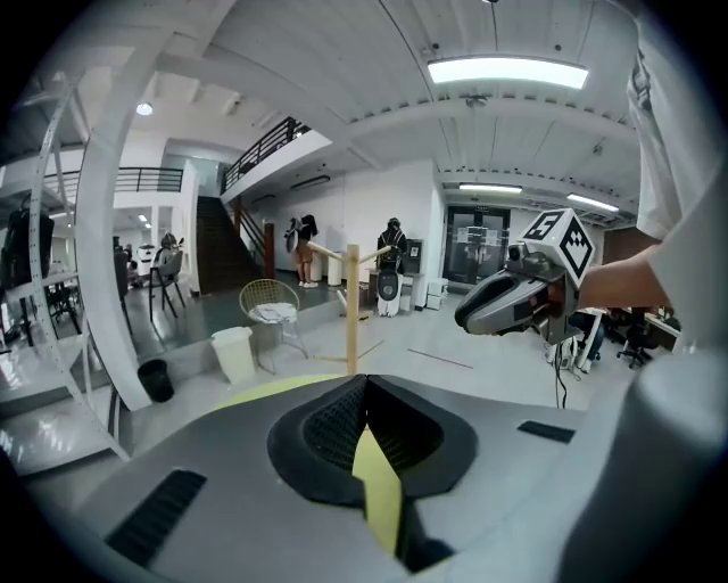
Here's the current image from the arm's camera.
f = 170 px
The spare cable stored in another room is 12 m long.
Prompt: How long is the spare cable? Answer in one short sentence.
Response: The spare cable is 12 m long.

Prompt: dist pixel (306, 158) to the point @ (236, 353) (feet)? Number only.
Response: 10.1

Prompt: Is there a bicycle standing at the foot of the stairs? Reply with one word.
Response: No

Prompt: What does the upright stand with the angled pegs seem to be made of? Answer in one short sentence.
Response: It seems to be made of wood.

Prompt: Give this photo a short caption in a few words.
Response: Gripper's view of an open workspace

